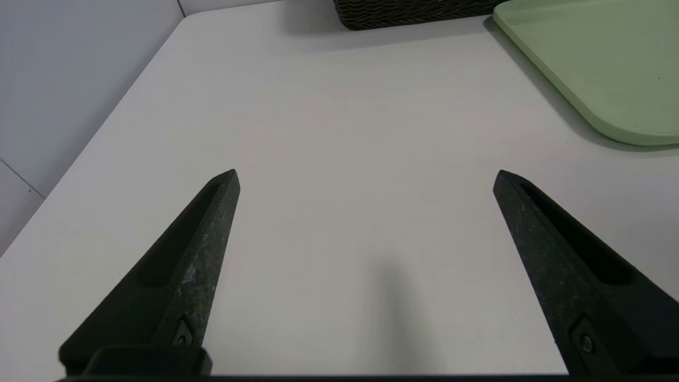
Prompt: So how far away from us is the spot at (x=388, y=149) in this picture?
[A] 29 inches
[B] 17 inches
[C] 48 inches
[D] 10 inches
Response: D

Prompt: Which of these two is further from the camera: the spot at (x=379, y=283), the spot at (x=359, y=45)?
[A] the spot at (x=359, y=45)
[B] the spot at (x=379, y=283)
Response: A

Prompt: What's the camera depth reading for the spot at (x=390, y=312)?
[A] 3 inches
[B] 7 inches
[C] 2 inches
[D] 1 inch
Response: B

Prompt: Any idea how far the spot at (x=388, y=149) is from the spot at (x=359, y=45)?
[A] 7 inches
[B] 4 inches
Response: A

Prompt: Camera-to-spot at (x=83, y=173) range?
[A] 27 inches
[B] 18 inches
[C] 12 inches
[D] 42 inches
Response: C

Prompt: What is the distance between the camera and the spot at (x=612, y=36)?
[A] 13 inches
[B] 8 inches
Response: A

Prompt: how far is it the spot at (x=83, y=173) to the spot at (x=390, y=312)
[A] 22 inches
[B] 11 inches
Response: B

